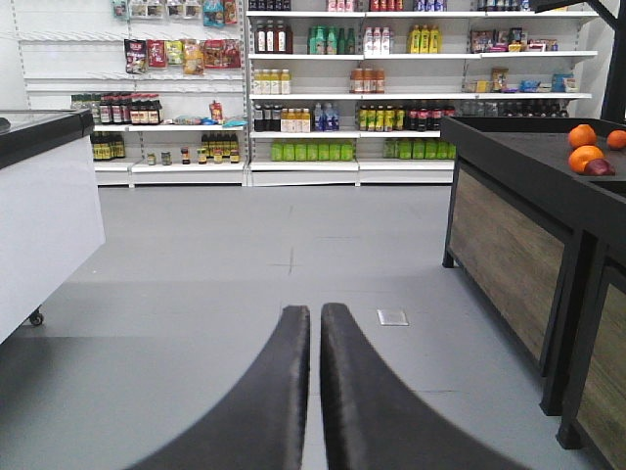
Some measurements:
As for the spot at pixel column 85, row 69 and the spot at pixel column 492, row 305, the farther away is the spot at pixel column 85, row 69.
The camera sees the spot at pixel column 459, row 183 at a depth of 222 centimeters.
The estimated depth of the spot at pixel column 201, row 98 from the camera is 409 centimeters.
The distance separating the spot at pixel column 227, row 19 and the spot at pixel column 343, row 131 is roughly 129 centimeters.
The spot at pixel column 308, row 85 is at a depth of 407 centimeters.
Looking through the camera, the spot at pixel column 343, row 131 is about 397 centimeters away.
